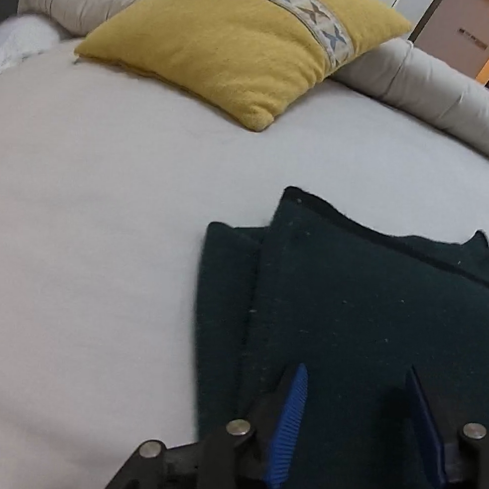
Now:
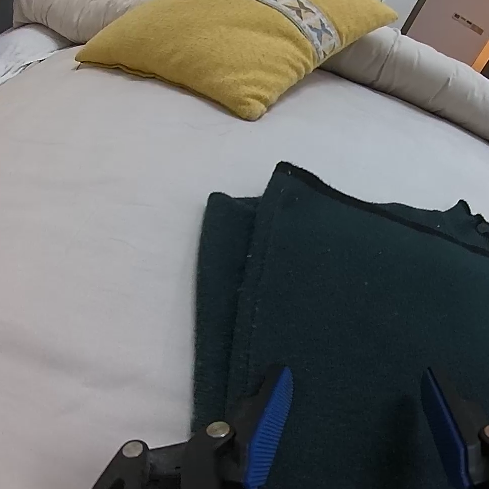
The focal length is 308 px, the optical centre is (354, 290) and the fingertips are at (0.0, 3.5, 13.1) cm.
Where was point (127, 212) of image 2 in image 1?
[115, 237]
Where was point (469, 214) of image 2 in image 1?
[487, 247]
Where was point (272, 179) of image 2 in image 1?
[279, 209]
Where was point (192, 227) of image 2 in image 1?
[190, 262]
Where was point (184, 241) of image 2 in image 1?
[181, 279]
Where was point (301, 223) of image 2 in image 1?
[317, 260]
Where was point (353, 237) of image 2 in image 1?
[375, 277]
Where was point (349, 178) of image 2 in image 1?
[362, 202]
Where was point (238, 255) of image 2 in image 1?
[242, 304]
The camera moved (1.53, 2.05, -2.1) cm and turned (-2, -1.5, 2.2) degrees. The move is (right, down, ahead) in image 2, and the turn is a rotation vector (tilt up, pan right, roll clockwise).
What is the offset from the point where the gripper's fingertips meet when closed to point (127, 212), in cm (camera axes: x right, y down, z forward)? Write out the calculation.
In image 1: (115, 237)
Lens distortion: too large to triangulate
Depth ≈ 14.6 cm
Right of the camera ≈ -13.8 cm
Down from the camera ≈ -4.8 cm
From the fingertips = (right, down, depth) − fingertips = (-13.8, -4.8, 14.6) − (0.0, 3.5, 13.1) = (-13.8, -8.3, 1.5) cm
Between the fingers? no
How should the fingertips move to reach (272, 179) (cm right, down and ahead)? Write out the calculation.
In image 1: (279, 209)
Lens distortion: too large to triangulate
Depth ≈ 17.9 cm
Right of the camera ≈ -5.1 cm
Down from the camera ≈ -6.9 cm
From the fingertips = (right, down, depth) − fingertips = (-5.1, -6.9, 17.9) − (0.0, 3.5, 13.1) = (-5.1, -10.4, 4.8) cm
Between the fingers? no
